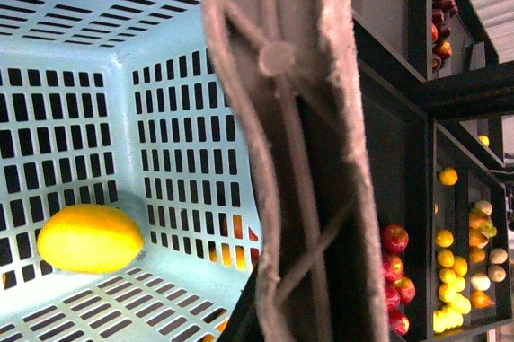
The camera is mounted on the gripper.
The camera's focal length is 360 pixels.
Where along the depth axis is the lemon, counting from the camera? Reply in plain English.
Roughly 265 mm from the viewpoint.

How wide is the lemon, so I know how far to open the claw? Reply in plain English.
54 mm

